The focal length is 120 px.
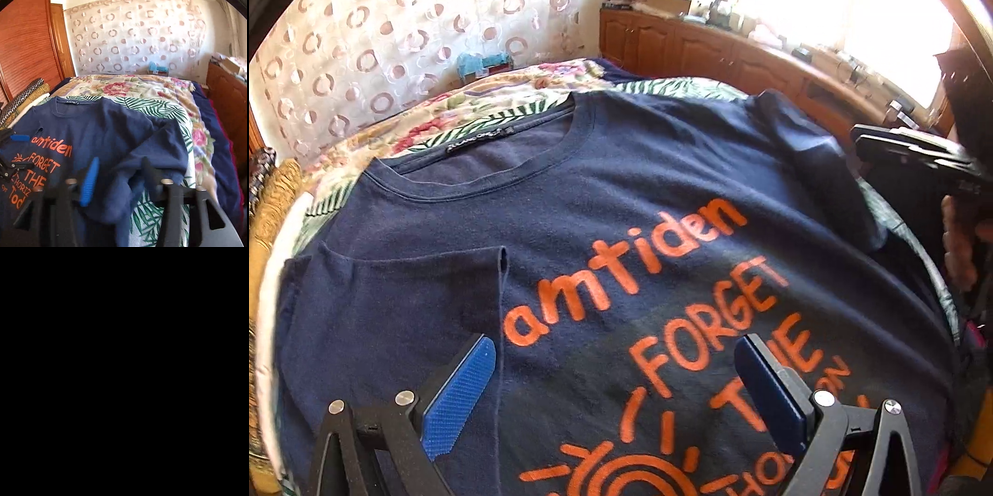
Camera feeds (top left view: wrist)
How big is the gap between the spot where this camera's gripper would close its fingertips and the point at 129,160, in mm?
34

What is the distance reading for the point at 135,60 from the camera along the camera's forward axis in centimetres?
173.0

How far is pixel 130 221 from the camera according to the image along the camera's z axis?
0.11m

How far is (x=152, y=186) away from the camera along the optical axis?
7.5 cm

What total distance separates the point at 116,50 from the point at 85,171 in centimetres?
201.6

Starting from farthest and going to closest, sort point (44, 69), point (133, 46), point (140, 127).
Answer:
point (133, 46), point (44, 69), point (140, 127)

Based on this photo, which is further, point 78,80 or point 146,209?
point 78,80

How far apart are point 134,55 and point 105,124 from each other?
1.80 meters

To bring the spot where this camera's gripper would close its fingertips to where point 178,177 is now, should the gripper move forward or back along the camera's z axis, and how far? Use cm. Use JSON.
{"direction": "forward", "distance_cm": 2.3}

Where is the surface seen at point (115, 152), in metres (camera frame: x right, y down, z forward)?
(-0.015, 0.052, 0.205)

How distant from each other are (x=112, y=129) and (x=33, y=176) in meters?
0.19

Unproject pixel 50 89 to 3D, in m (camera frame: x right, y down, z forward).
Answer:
(-0.759, -0.371, 1.032)

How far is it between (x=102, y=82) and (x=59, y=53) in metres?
0.63

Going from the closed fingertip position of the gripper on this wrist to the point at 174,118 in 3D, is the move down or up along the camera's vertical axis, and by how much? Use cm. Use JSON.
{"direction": "up", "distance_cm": 5.4}

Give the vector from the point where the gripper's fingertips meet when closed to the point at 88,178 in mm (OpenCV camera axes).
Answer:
(-24, 0, -44)

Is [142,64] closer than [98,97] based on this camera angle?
No

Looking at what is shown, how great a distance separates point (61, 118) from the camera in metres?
0.31

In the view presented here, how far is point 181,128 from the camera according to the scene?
244mm

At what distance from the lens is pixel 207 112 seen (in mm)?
699

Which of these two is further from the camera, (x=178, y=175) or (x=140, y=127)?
(x=140, y=127)

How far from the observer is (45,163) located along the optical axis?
0.18 metres

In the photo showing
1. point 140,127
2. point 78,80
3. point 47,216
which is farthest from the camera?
point 78,80

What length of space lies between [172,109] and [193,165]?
0.16m

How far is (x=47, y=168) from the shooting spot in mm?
176

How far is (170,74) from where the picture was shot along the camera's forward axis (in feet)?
5.57

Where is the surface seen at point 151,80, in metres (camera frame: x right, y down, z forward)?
(0.284, -0.438, 1.119)

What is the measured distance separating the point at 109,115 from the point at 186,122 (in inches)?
7.41
